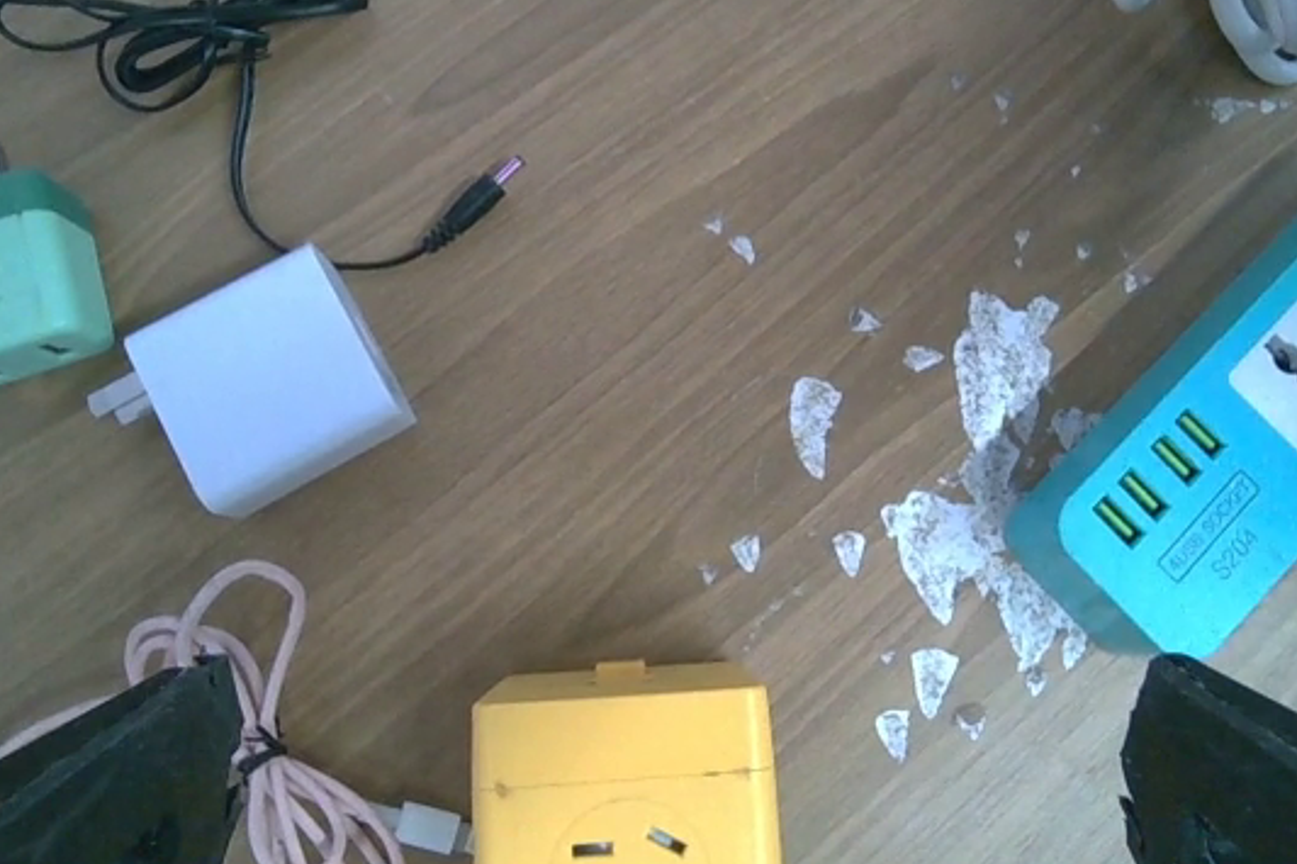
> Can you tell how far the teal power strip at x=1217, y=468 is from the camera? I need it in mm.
231
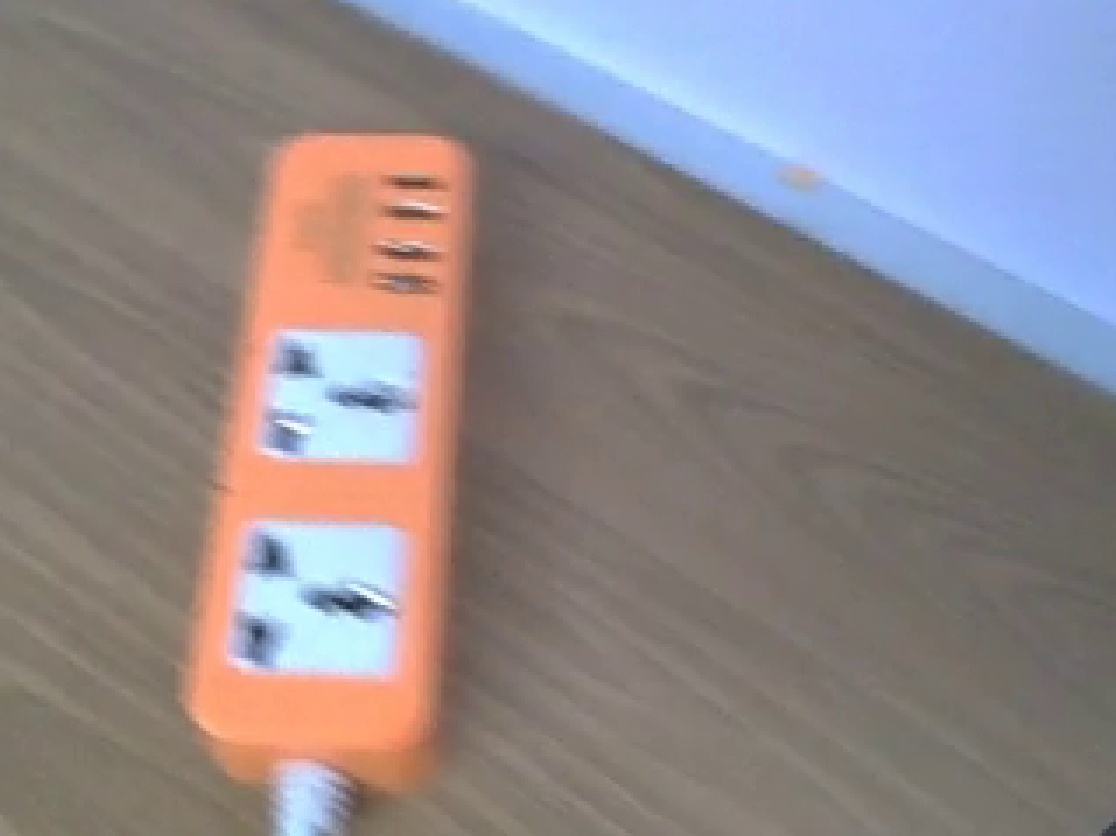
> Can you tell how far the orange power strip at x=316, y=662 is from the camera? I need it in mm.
275
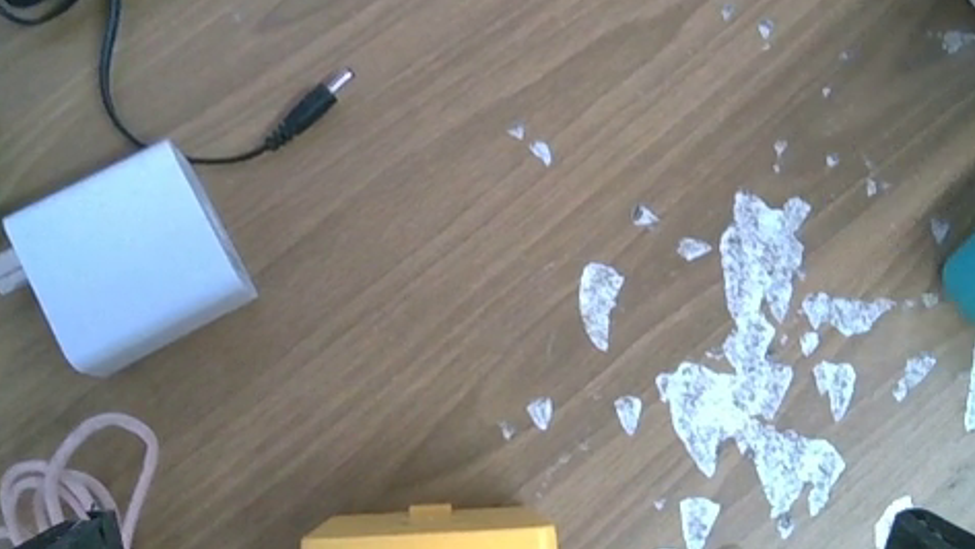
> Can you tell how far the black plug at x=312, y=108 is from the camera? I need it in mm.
256
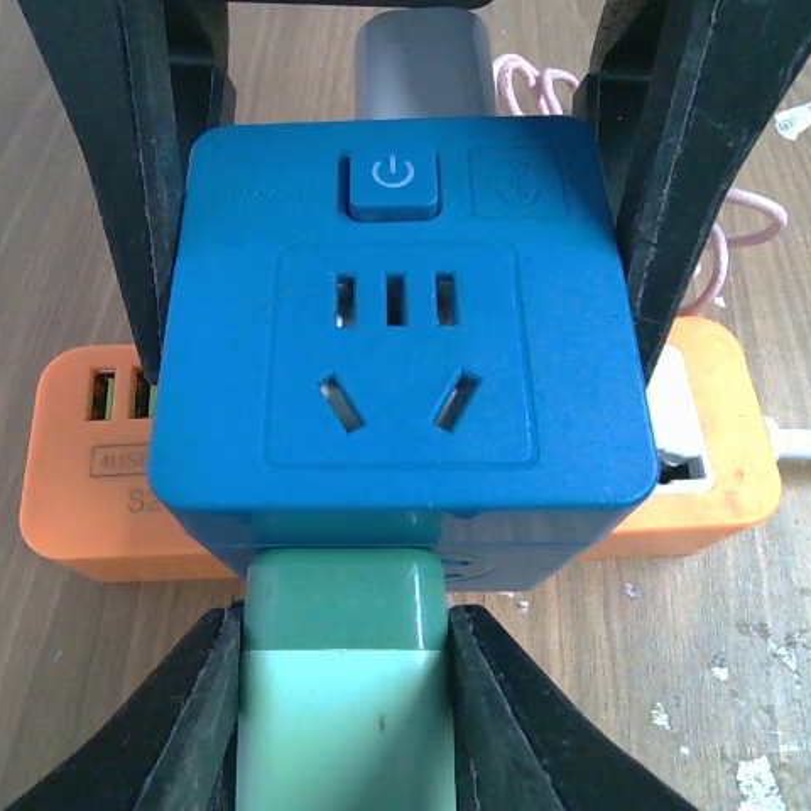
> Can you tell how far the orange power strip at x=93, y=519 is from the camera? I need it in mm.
136
